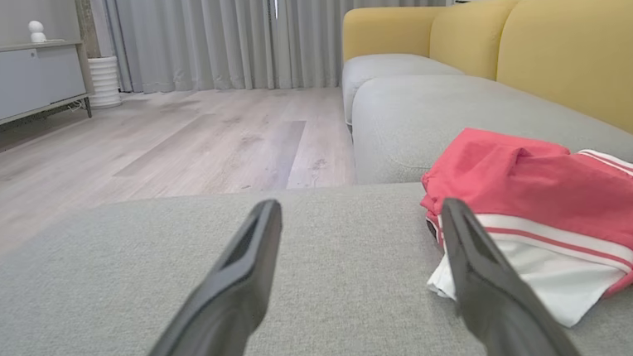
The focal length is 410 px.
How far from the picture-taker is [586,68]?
99.2 cm

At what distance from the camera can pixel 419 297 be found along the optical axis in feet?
0.91

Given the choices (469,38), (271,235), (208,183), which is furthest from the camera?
(469,38)

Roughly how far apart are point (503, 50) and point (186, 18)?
112.56 inches

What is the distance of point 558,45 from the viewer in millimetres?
1127

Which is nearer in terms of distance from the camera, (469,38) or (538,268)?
(538,268)

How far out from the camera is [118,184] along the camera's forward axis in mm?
1603

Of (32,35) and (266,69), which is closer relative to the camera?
(32,35)

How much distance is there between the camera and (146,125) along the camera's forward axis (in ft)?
8.32

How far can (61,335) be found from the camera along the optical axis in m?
0.28

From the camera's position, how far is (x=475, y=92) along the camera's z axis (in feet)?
3.72

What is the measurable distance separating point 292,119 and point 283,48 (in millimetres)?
1346

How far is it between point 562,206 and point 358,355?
6.75 inches

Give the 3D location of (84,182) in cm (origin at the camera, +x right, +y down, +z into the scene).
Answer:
(-88.8, 1.7, 164.1)

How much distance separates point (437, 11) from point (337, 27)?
108.6cm

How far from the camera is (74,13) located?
3.11m

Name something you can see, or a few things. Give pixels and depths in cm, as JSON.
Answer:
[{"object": "garment", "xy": [573, 218], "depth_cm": 26.5}]

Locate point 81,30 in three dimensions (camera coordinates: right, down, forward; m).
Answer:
(-1.651, -1.046, 2.990)
